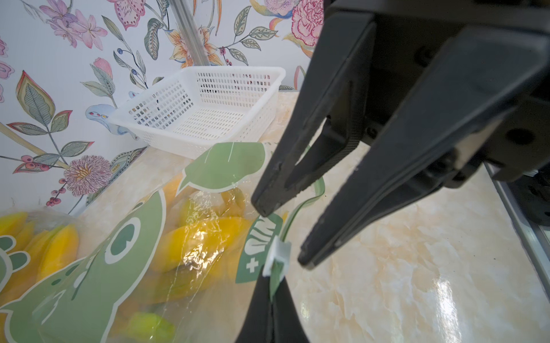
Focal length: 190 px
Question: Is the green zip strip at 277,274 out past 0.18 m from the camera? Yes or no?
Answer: no

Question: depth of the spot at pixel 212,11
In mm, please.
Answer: 574

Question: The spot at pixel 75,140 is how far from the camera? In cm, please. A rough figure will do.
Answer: 40

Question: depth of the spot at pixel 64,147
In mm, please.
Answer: 387

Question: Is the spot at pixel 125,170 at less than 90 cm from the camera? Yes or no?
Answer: yes

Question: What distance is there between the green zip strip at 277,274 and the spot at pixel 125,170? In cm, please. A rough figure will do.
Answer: 52

